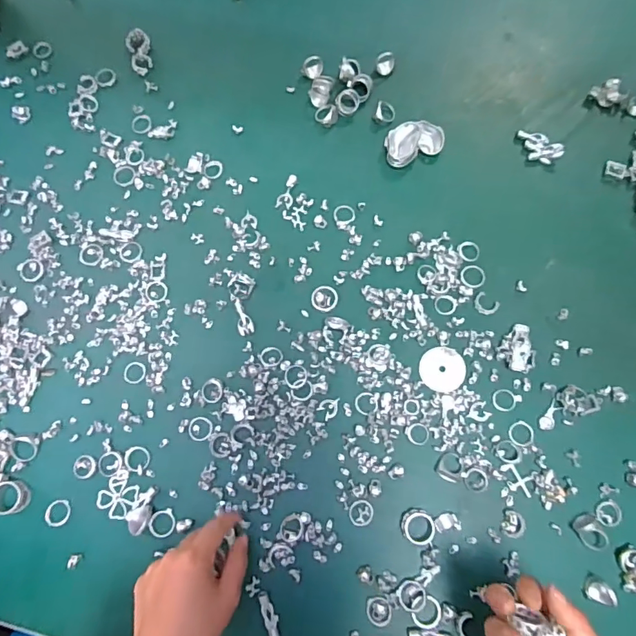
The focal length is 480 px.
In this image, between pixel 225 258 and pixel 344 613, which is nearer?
pixel 344 613

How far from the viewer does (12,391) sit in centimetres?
45.5

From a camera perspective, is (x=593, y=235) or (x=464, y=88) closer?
(x=593, y=235)

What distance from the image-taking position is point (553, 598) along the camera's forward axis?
308 mm

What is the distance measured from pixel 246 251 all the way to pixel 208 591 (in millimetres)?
306

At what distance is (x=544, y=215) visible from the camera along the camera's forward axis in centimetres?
50.4

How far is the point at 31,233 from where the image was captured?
0.51m

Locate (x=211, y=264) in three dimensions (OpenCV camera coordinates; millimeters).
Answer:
(-110, -56, 491)

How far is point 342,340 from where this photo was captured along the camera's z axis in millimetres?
463

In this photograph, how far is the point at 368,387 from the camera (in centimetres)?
45.1

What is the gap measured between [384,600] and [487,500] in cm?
12.2

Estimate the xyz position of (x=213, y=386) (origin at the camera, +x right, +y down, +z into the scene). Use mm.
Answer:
(-99, 65, 452)

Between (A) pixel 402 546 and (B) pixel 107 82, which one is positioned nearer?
(A) pixel 402 546

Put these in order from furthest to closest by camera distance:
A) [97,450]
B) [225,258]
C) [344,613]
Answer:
[225,258] → [97,450] → [344,613]

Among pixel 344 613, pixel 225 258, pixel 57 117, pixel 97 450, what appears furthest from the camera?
pixel 57 117

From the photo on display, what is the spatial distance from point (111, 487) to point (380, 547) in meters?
0.25

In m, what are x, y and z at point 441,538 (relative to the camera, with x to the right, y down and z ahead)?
(0.107, 0.191, 0.410)

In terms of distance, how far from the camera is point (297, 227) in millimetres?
500

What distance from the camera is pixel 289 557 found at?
40.8 cm

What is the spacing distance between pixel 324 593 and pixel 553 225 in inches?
16.60

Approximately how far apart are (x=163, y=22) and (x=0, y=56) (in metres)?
0.20

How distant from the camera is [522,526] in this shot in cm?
41.2

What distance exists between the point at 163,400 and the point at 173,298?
10.2 centimetres
